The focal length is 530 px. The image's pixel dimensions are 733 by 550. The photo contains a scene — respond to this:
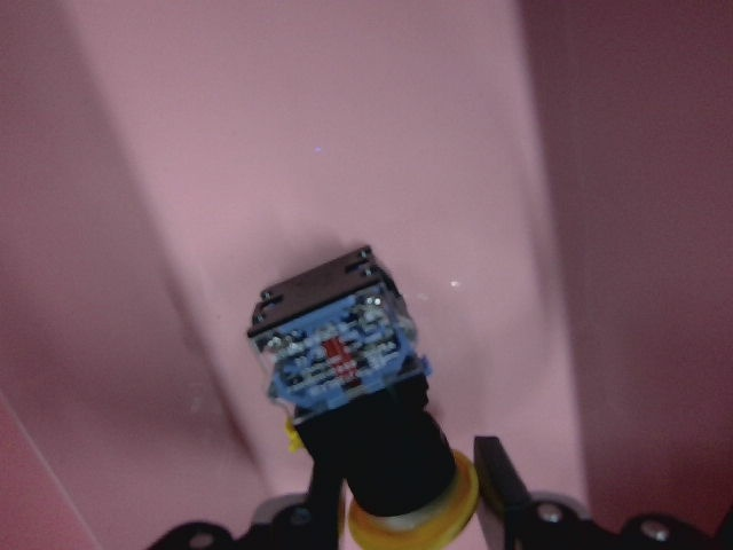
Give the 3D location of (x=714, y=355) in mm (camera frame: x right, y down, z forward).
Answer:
(109, 25, 167)

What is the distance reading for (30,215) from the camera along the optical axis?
0.129 metres

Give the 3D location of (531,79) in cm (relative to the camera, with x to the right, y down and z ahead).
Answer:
(4.1, -4.9, 13.1)

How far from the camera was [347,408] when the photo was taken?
12.5 centimetres

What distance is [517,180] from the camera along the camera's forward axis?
14.0 cm

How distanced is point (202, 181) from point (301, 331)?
46mm

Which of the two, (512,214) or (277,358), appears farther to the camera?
(512,214)

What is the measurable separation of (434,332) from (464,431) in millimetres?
37

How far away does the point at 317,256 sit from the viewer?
0.465 feet

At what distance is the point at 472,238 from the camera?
145 millimetres

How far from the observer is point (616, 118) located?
0.450 ft

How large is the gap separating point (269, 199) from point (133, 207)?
0.033m

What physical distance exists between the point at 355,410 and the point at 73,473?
9.1 cm

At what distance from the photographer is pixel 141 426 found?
153 mm

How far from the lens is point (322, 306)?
12.0 cm

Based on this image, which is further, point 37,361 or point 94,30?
point 37,361

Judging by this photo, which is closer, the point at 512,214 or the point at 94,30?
the point at 94,30

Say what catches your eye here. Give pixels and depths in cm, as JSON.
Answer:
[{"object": "button", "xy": [345, 356], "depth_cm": 12.2}]
